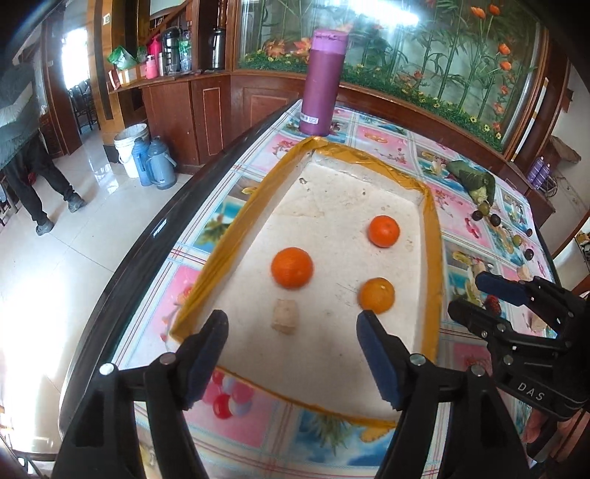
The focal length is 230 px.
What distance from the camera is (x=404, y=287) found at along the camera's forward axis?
213 millimetres

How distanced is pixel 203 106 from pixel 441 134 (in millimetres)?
1405

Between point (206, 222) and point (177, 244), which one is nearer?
point (177, 244)

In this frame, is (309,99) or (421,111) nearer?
(309,99)

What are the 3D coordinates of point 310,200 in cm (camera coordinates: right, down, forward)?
(2.3, -6.4, 26.9)

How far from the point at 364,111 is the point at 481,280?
121.1 cm

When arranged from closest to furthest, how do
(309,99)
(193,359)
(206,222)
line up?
1. (193,359)
2. (206,222)
3. (309,99)

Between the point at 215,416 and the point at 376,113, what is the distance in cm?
135.2

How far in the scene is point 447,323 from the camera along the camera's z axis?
0.636ft

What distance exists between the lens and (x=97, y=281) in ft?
3.03

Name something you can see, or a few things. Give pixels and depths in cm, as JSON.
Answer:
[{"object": "foam tray", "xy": [225, 258], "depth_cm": 17.7}]

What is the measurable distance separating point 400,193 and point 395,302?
0.17 metres

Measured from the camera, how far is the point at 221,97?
107.9cm

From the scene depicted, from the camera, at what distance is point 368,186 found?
300 millimetres

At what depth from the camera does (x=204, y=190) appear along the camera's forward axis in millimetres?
261

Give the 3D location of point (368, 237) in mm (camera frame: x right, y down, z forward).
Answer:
(87, -18, 248)

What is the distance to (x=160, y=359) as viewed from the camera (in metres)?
0.07

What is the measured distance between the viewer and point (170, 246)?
0.21m
